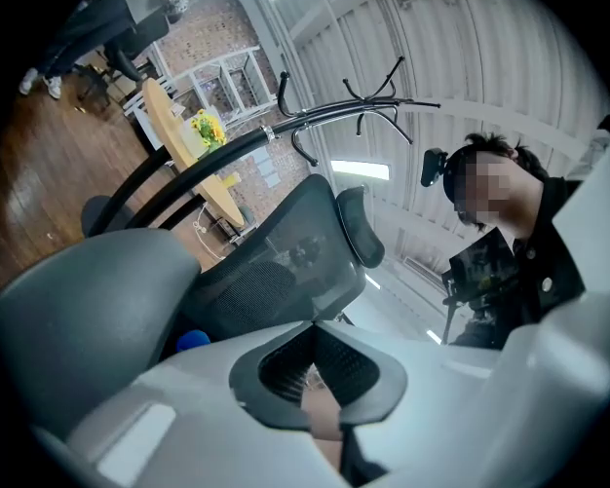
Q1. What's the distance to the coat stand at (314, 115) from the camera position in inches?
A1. Roughly 12.9 inches.

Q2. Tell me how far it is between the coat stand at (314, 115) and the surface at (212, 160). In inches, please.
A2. 11.3 inches or so.

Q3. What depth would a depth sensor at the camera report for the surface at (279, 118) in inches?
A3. Depth: 85.2 inches.

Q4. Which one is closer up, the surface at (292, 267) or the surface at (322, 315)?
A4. Looks like the surface at (292, 267).

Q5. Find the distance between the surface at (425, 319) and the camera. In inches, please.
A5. Roughly 103.8 inches from the viewpoint.

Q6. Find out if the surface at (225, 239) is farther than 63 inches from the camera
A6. Yes.

